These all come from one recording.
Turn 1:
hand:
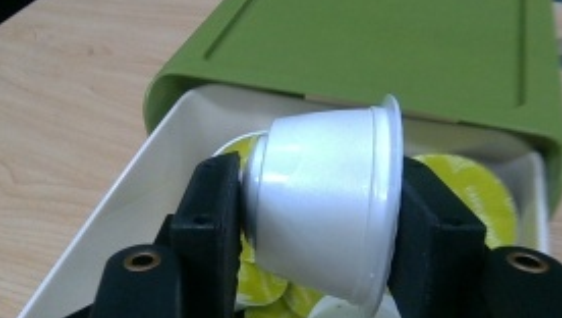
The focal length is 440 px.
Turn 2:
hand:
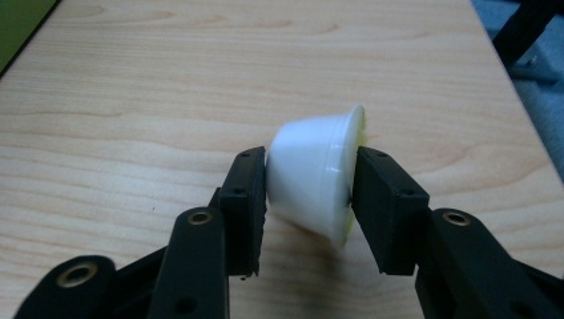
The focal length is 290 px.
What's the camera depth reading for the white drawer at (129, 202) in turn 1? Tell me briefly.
Looks like 15.5 cm.
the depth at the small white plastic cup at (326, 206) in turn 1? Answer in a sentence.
The depth is 8.5 cm.
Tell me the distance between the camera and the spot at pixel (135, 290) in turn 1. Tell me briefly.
Close to 6.1 cm.
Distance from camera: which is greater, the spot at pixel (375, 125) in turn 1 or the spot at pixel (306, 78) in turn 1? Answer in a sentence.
The spot at pixel (306, 78) in turn 1 is farther.
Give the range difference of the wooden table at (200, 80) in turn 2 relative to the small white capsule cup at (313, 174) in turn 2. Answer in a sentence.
The wooden table at (200, 80) in turn 2 is farther by 8.2 cm.
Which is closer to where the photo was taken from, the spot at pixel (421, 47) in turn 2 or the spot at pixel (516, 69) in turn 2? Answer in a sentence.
The spot at pixel (421, 47) in turn 2 is nearer the lens.
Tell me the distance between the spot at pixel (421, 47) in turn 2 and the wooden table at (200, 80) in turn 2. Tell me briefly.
Looks like 14.8 cm.
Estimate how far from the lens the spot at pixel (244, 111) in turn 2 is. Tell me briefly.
15.9 cm, roughly.
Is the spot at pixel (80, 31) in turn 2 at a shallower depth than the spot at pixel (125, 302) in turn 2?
No
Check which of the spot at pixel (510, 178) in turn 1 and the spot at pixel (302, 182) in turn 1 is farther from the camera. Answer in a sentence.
My answer is the spot at pixel (510, 178) in turn 1.
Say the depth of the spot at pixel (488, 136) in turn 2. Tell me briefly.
Somewhere near 15.6 cm.
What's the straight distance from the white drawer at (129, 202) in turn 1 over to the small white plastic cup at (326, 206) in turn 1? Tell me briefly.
Around 9.4 cm, point to point.
